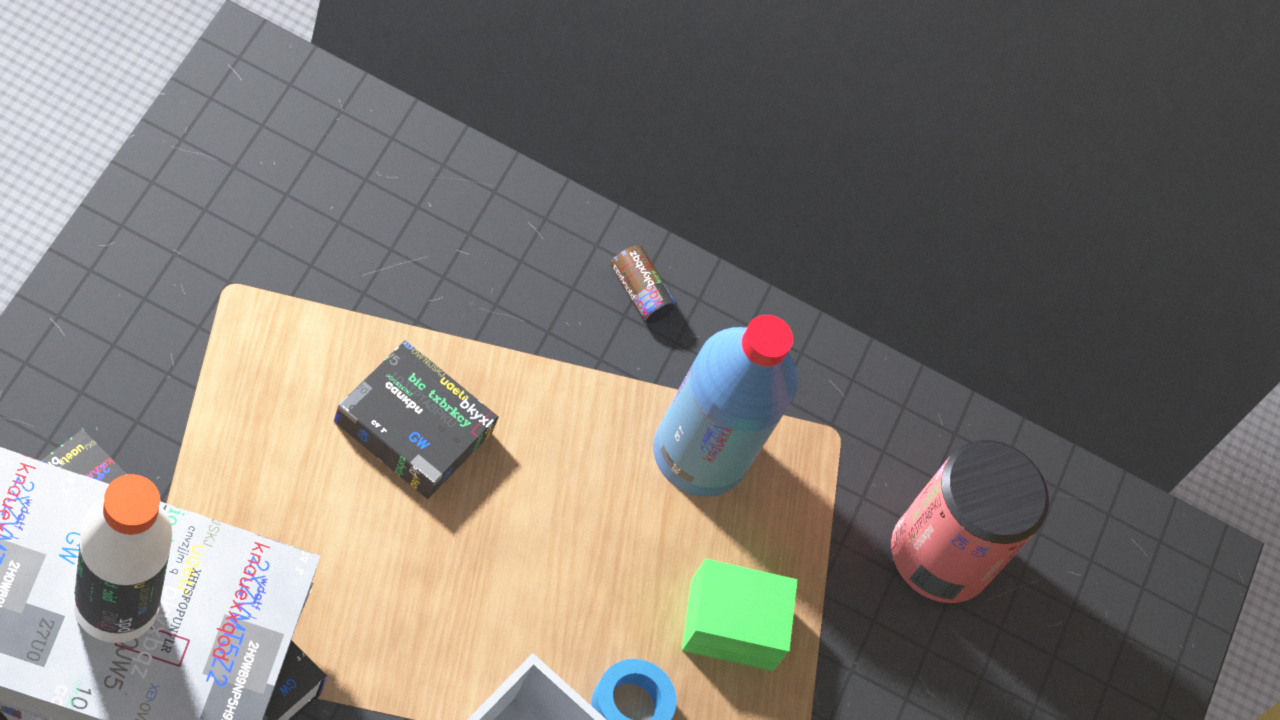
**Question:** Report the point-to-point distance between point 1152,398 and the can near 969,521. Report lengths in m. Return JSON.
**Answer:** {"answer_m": 0.56}

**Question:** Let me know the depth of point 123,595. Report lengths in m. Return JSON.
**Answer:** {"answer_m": 1.40}

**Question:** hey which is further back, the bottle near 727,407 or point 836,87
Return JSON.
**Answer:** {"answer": "point 836,87"}

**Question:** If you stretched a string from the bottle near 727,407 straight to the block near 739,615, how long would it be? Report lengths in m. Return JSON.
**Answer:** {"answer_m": 0.14}

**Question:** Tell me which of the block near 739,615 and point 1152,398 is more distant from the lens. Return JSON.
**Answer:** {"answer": "point 1152,398"}

